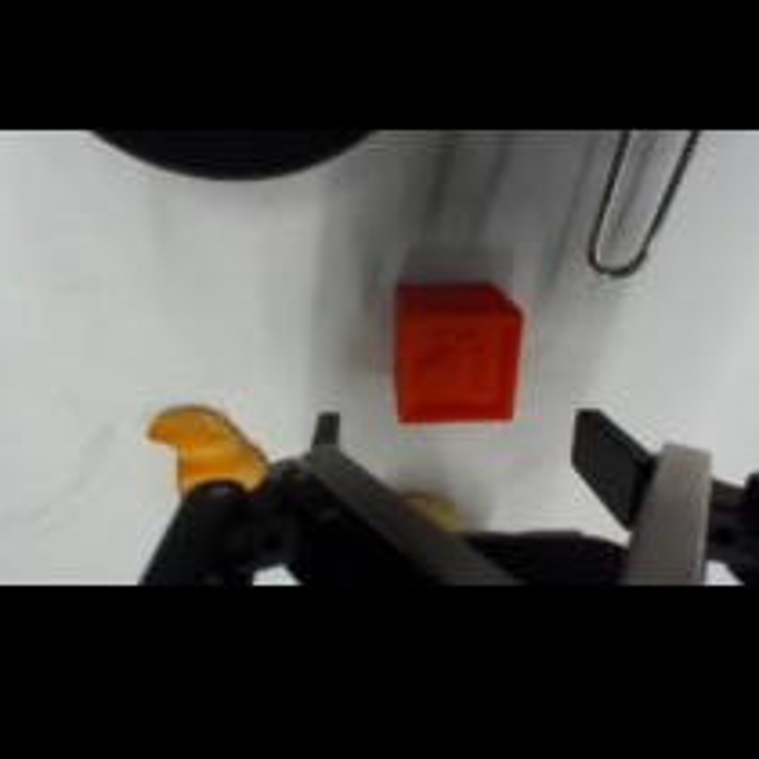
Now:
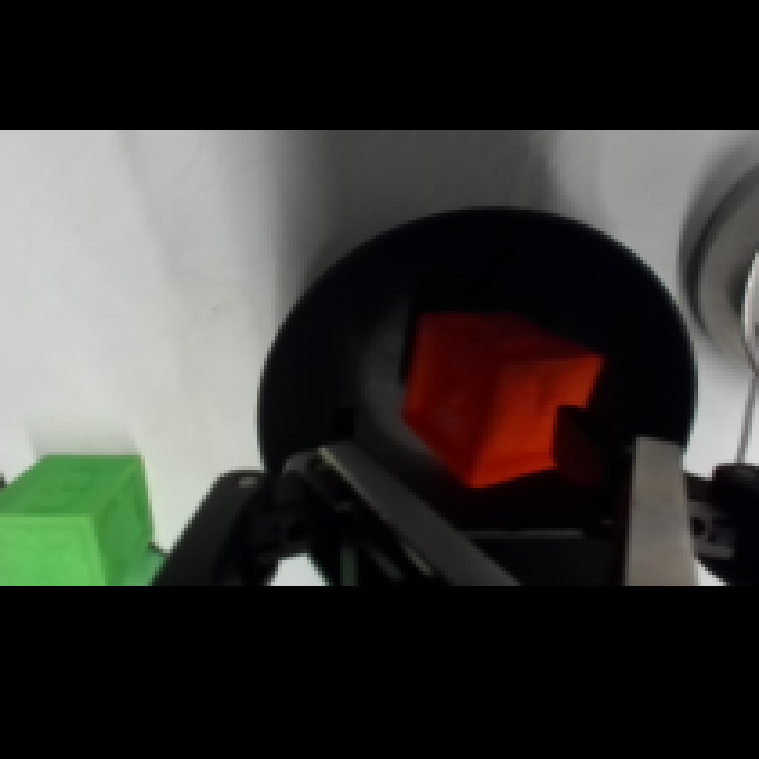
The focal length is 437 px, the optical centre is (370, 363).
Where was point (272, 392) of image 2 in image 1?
out of view
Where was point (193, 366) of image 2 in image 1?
out of view
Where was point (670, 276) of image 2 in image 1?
out of view
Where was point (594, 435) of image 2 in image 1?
on the gripper
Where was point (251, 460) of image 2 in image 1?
out of view
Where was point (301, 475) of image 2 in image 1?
on the gripper
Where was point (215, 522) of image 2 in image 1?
on the gripper
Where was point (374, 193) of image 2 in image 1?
out of view
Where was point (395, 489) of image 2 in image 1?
on the gripper
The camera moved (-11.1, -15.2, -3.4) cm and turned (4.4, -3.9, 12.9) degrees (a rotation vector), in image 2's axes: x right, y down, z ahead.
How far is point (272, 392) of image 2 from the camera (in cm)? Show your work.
Same point in image 1: out of view, so can't triangulate
Depth ≈ 17.8 cm
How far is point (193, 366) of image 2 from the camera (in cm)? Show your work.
Same point in image 1: out of view, so can't triangulate
Depth ≈ 23.5 cm
